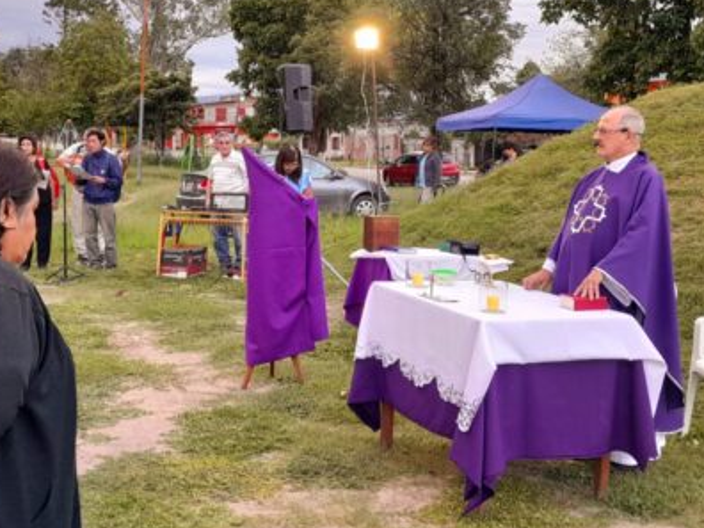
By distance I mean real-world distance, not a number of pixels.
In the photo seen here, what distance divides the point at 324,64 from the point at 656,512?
27658 millimetres

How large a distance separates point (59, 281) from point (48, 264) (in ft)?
4.53

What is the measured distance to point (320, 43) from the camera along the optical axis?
98.5 feet

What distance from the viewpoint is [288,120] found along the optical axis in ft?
30.0

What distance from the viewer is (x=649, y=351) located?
4.48 metres

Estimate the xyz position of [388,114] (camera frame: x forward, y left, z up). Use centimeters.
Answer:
(3265, -128, 530)

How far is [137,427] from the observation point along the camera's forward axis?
571cm

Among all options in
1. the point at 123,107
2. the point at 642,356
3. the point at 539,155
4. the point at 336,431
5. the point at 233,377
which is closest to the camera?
the point at 642,356

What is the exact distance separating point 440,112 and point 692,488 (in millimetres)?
24580

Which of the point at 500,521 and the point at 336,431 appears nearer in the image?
the point at 500,521

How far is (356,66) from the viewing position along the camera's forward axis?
29.8 meters

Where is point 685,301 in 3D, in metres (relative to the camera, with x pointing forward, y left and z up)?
(9.19, -3.21, -0.35)

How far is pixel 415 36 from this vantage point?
28.0m

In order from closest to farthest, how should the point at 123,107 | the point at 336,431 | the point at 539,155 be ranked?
the point at 336,431 < the point at 539,155 < the point at 123,107

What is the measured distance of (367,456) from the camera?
5249mm

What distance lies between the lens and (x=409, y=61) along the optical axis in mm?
28085

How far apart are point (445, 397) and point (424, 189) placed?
14166 millimetres

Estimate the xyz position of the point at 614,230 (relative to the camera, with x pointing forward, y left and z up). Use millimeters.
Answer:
(5193, -1439, 191)

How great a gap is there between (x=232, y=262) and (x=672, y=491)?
8.13 meters

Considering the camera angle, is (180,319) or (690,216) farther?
(690,216)

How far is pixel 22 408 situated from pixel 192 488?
2.98 metres

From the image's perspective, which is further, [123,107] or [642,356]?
[123,107]

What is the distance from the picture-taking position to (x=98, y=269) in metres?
12.2
